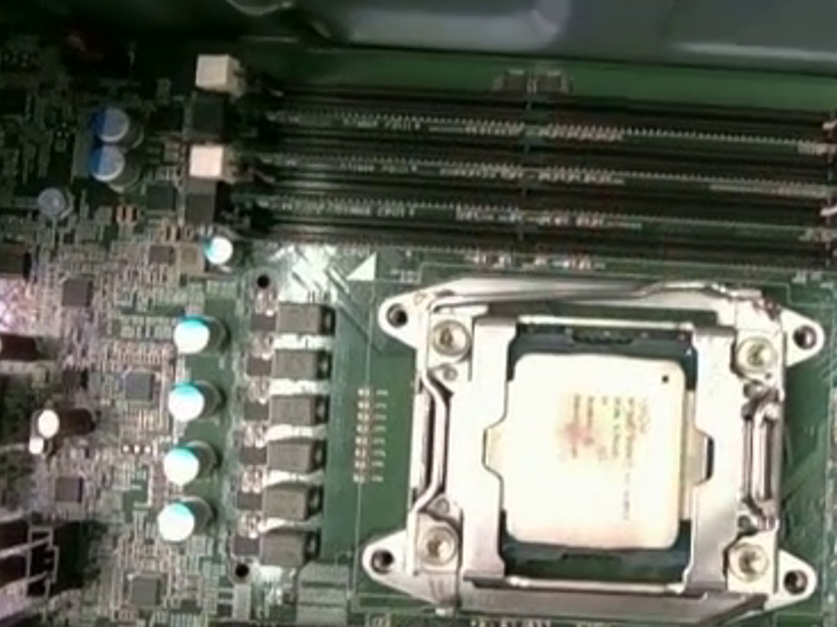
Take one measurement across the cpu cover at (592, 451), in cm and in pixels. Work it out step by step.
True size ~ 8.2 cm
Edges: (413, 445), (778, 459)
Apparent size = sqrt((778 - 413)**2 + (459 - 445)**2) = 365 px
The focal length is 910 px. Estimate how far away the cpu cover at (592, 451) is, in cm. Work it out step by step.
Distance from the camera = focal length * true size / apparent size = 910 * 8.2 / 365 = 20.4 cm
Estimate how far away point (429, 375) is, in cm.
20.4
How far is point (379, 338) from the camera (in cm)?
20.9
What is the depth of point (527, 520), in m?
0.199
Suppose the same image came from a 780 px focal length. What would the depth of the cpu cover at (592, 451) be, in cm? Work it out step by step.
Distance from the camera = focal length * true size / apparent size = 780 * 8.2 / 365 = 17.5 cm
